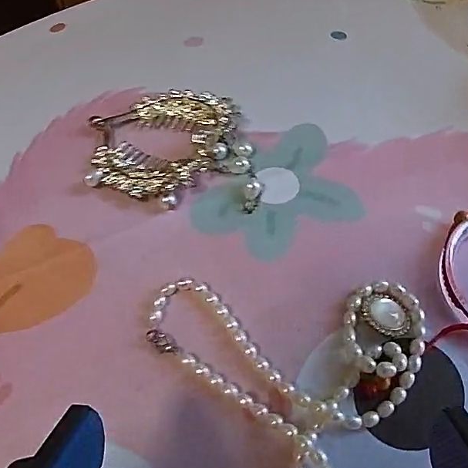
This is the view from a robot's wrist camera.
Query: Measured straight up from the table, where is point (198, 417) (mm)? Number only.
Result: 0
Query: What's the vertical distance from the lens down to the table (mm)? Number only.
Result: 158
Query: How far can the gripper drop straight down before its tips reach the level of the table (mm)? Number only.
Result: 27
